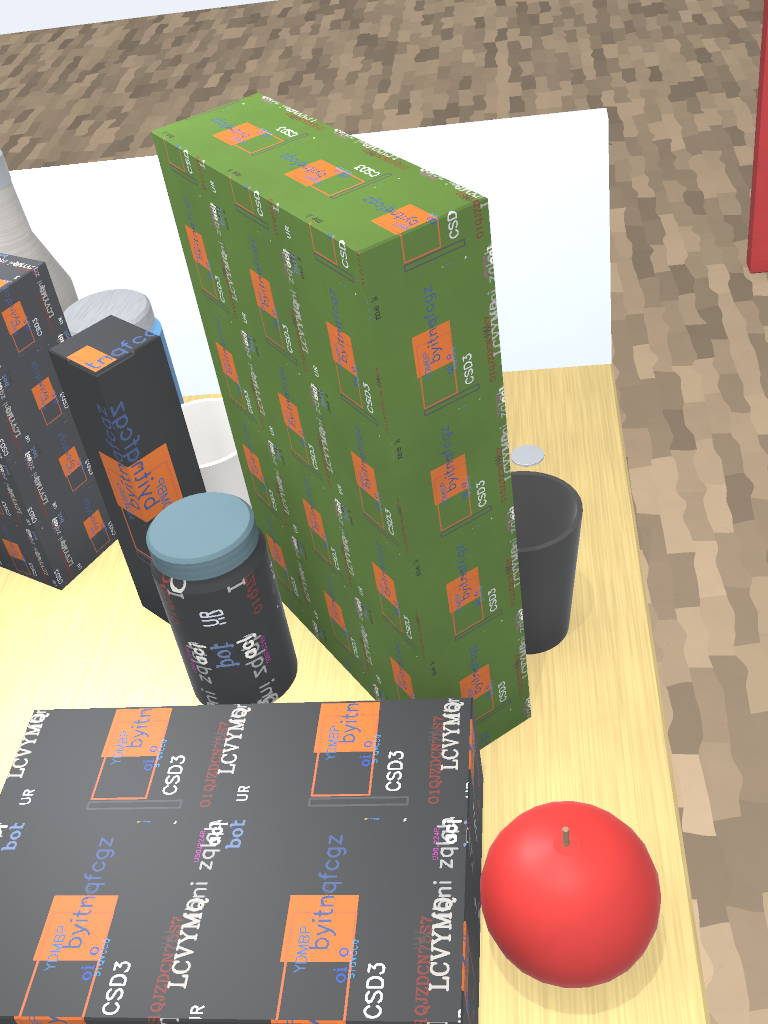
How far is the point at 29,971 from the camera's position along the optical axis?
0.47 meters

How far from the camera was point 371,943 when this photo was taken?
1.500ft

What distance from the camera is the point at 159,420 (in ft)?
2.04

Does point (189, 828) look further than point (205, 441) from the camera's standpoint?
No

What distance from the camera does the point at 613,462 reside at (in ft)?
2.53

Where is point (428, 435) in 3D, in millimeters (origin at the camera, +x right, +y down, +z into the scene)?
(18, -31, 471)

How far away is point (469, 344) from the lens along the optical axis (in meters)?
0.46

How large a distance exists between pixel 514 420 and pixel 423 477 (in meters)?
0.35

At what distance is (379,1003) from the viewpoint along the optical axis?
438 millimetres

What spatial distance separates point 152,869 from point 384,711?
0.414 feet

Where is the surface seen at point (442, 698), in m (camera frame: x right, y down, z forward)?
(0.028, 0.088, 0.550)

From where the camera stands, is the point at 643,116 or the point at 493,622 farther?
the point at 643,116

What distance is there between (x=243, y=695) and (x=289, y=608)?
8.7 cm

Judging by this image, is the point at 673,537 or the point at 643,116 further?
the point at 643,116

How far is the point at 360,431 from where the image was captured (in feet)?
1.58

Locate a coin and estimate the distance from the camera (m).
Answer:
(527, 455), 0.786 m

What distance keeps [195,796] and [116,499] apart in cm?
19.9

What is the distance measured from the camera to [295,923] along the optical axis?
469mm
